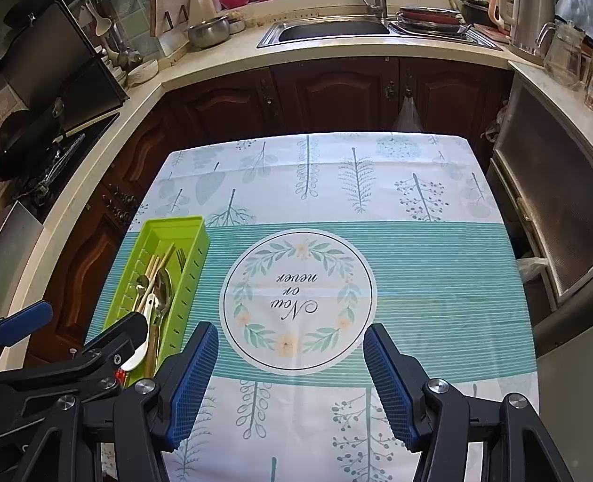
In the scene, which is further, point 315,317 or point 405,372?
point 315,317

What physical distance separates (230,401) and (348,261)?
0.233 metres

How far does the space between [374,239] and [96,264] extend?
57.4cm

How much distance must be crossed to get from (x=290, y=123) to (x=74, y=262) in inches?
28.26

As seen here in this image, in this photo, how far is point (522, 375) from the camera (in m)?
0.243

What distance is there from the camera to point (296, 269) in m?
0.387

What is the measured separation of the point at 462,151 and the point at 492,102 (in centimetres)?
45.4

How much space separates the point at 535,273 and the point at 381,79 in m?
0.686

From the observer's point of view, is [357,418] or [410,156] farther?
[410,156]

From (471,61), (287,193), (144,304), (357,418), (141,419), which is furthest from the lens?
(471,61)

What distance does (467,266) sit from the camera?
0.344 meters

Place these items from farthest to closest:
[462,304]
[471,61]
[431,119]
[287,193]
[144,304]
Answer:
[431,119] > [471,61] > [287,193] > [144,304] > [462,304]

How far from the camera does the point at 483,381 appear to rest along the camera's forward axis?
0.838 feet

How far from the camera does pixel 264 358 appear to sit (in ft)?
1.055

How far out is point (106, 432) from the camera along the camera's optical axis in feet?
0.180

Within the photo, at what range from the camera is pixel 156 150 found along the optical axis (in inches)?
30.23

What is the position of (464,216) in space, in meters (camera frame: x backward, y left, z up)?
(-0.392, -0.257, 0.041)

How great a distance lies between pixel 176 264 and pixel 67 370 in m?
0.353

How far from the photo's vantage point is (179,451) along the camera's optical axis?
26.1 centimetres

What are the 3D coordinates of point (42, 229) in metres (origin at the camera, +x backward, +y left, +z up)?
(-0.420, 0.514, 0.033)

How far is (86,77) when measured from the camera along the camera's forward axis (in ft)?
1.965

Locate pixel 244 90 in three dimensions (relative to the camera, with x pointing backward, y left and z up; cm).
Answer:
(-77.2, 15.2, 45.0)

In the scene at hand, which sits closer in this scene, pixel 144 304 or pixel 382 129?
pixel 144 304
